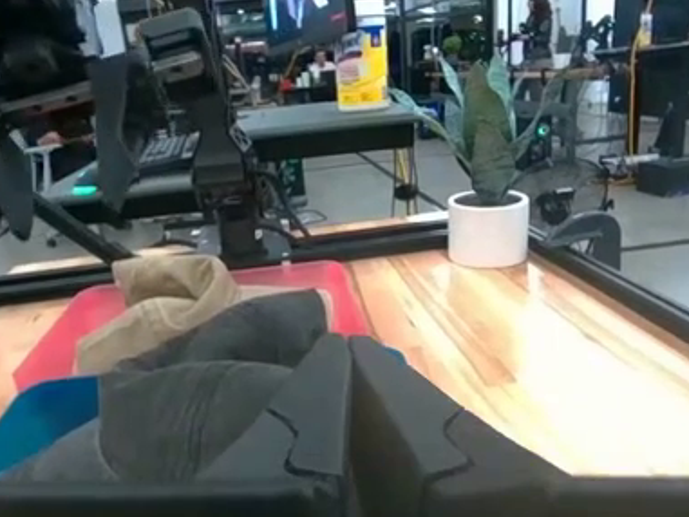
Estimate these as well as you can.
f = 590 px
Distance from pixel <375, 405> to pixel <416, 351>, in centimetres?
Somewhere around 46.0 cm.
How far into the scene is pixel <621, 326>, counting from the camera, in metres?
The depth is 0.550 m.
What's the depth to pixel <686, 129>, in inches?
It's 157.6 in away.
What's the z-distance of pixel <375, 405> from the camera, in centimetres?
About 8.1 cm.
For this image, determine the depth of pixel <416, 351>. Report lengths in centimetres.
Around 53.2 cm.
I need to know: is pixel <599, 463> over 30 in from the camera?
no
